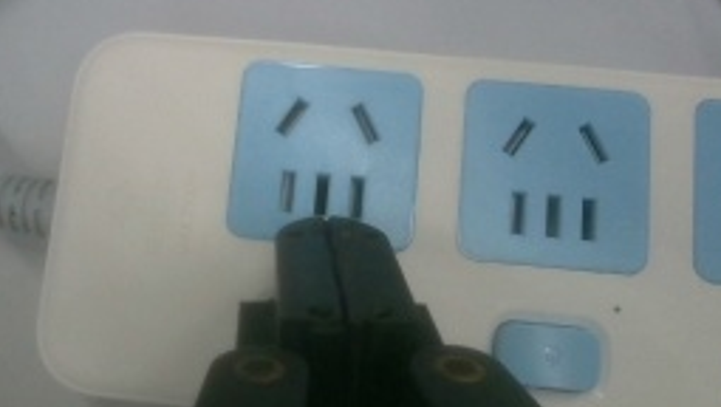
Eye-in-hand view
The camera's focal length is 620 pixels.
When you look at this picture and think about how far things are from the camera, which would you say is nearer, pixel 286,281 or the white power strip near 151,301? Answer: pixel 286,281
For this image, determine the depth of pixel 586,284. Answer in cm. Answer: 11.7 centimetres
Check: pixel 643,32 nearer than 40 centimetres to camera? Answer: yes
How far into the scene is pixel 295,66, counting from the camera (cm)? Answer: 11.8 centimetres
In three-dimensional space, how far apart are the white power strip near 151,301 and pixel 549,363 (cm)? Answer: 7.2 centimetres
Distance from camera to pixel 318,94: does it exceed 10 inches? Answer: no
